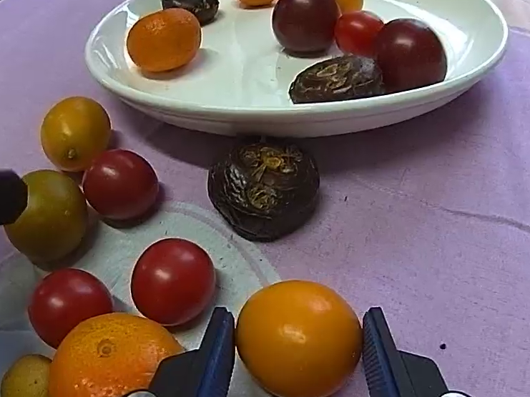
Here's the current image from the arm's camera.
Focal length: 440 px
For the orange fruit at 111,355, the stationary target, which direction must the dark wrinkled fruit at 262,188 be moved horizontally in the image? -> left
Looking from the dark wrinkled fruit at 262,188 in the image, is the red tomato at 172,282 up or down? -> down
The orange fruit at 111,355 won't move. To reach it, does the red tomato at 172,282 go up or down in the image? -> down
The gripper's maximum opening is 2 cm. Is the dark wrinkled fruit at 262,188 too wide to go between the fingers? -> yep
